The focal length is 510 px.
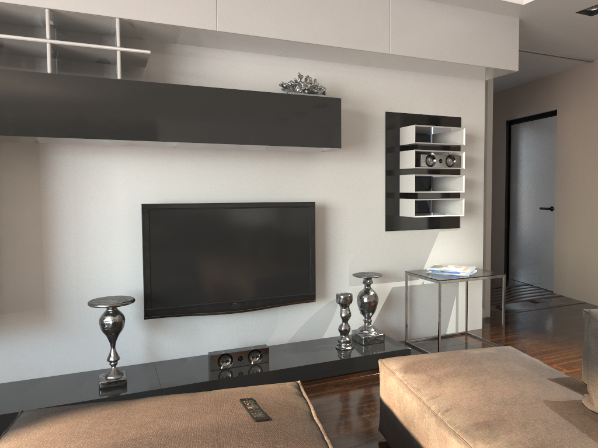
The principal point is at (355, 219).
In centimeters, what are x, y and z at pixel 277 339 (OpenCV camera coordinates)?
(-55, 84, 359)

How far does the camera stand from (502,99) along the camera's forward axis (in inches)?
268

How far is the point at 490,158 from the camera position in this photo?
15.4 ft

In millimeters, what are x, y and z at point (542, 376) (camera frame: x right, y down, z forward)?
(781, 659, 2144)

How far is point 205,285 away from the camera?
10.5ft

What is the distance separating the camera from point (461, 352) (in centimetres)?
248

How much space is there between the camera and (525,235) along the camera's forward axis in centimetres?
647

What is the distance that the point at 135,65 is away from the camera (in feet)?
10.00

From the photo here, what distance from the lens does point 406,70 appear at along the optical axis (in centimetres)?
392

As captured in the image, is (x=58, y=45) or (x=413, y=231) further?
(x=413, y=231)

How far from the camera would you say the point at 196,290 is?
3194mm

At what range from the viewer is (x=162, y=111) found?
9.25ft

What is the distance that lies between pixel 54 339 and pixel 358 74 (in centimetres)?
261

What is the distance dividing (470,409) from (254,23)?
2.40 m

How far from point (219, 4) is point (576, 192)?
418cm

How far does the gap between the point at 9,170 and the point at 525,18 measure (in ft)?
11.9

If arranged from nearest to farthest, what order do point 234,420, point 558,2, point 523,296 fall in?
1. point 234,420
2. point 558,2
3. point 523,296

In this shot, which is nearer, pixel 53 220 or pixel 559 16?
pixel 53 220

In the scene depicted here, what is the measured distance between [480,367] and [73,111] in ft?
7.73

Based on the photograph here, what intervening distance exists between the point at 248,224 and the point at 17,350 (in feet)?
4.81

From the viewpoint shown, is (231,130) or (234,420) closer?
(234,420)

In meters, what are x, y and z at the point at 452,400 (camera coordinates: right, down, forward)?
(0.36, 0.68, 1.93)

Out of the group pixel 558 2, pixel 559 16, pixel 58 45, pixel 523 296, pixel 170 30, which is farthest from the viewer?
pixel 523 296
